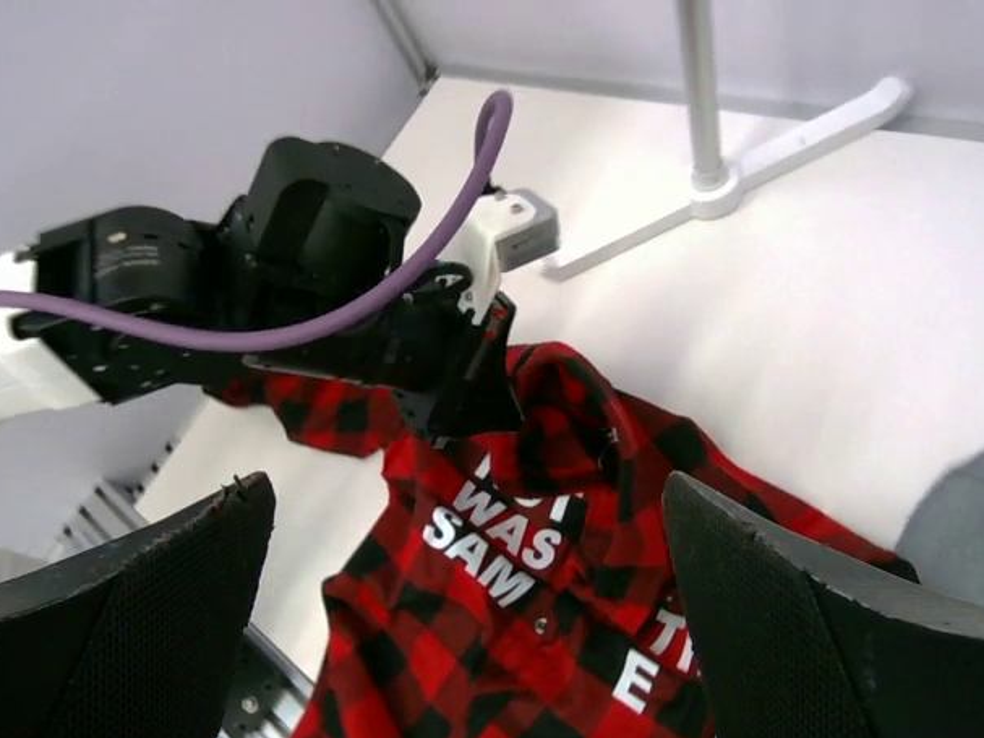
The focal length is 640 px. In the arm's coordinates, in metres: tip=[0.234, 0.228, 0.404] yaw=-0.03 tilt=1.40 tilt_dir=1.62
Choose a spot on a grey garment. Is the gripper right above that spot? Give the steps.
Grey garment: at (952, 536)
Going straight down, the gripper lands at: (669, 662)
Error right in the image ~ 0.200 m
Error up in the image ~ 0.074 m
Image right, in the arm's axes = (cos(yaw), sin(yaw)) = (cos(-0.03), sin(-0.03)) = (1.000, -0.030)
Image up, in the arm's axes = (-sin(yaw), cos(yaw)) = (0.030, 1.000)
Move = error right * image right + error up * image up = 0.200 * (1.000, -0.030) + 0.074 * (0.030, 1.000) = (0.202, 0.068) m
Goal = tip + move = (0.234, 0.228) + (0.202, 0.068) = (0.436, 0.296) m
Length of the move = sqrt(0.202**2 + 0.068**2) = 0.213 m
Lined up (within 0.02 m)? 0.213 >= 0.02, so no
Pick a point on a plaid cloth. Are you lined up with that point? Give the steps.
Plaid cloth: at (511, 641)
Going straight down, the gripper lands at: (669, 662)
Error right in the image ~ -0.123 m
Error up in the image ~ 0.022 m
Image right, in the arm's axes = (cos(yaw), sin(yaw)) = (cos(-0.03), sin(-0.03)) = (1.000, -0.030)
Image up, in the arm's axes = (-sin(yaw), cos(yaw)) = (0.030, 1.000)
Move = error right * image right + error up * image up = -0.123 * (1.000, -0.030) + 0.022 * (0.030, 1.000) = (-0.122, 0.026) m
Goal = tip + move = (0.234, 0.228) + (-0.122, 0.026) = (0.112, 0.254) m
Length of the move = sqrt((-0.122)**2 + 0.026**2) = 0.125 m
Lined up (within 0.02 m)? 0.125 >= 0.02, so no
